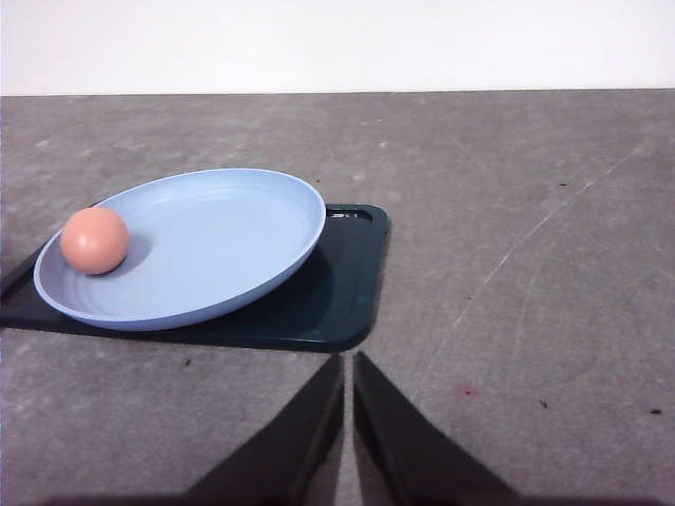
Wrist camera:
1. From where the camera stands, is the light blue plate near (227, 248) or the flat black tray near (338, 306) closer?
the flat black tray
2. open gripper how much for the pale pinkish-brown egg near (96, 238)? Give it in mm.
about 46 millimetres
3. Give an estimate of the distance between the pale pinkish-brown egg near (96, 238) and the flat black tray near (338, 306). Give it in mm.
about 168 millimetres
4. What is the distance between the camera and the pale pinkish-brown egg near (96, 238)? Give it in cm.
about 32 centimetres
